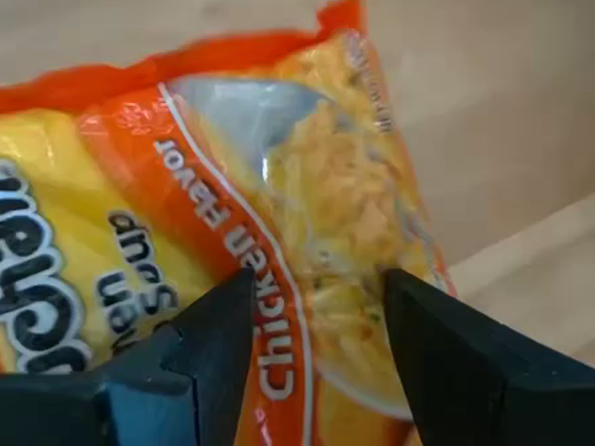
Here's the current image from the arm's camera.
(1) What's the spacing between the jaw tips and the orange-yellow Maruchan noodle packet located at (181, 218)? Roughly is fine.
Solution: That's about 37 mm.
